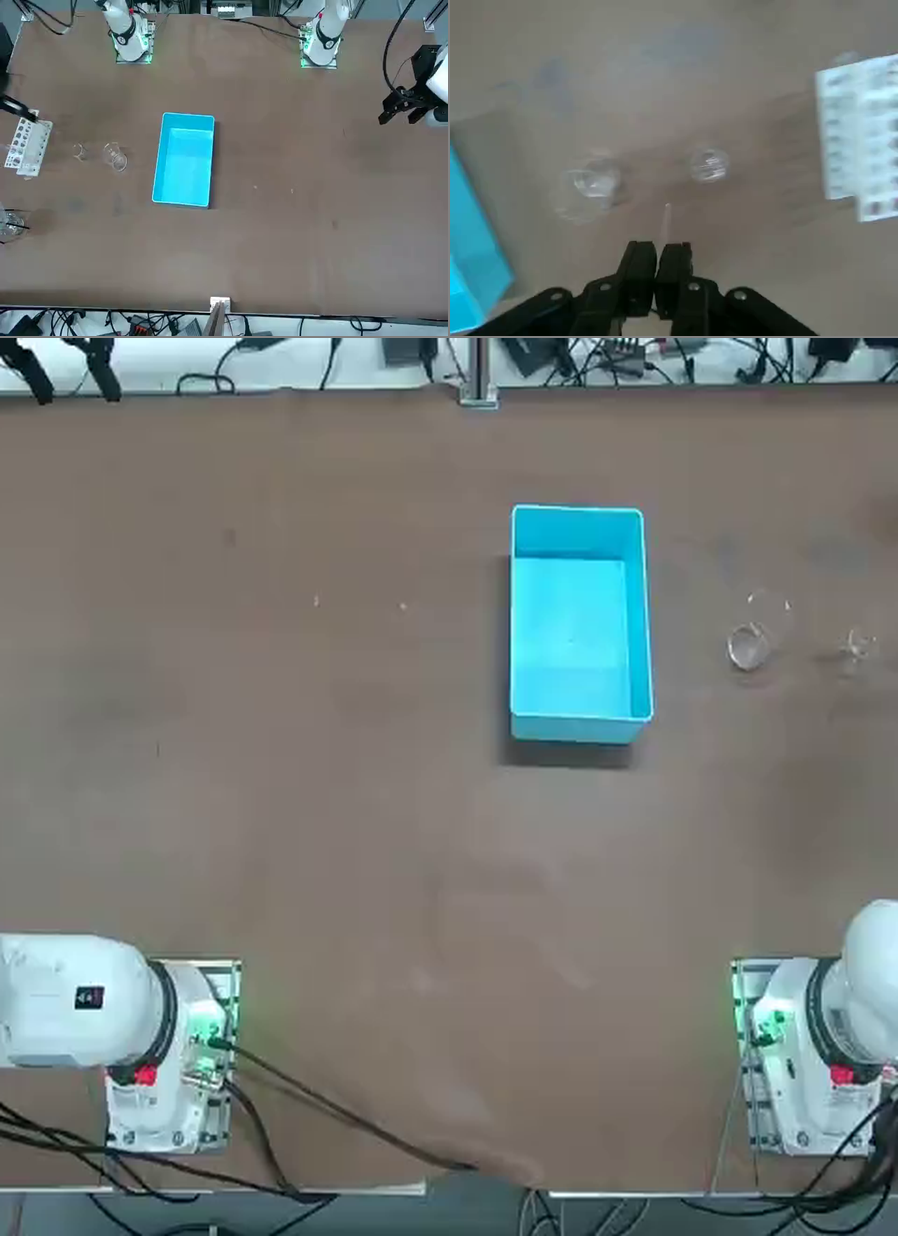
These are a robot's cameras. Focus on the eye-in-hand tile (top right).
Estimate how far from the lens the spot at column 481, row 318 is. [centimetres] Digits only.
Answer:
42.9
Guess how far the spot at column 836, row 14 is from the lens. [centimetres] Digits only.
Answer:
40.7
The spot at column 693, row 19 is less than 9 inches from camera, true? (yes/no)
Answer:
no
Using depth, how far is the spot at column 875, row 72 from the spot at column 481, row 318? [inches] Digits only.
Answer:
26.5
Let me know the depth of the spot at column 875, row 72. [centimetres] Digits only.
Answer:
33.6
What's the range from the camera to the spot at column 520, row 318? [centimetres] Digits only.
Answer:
8.5
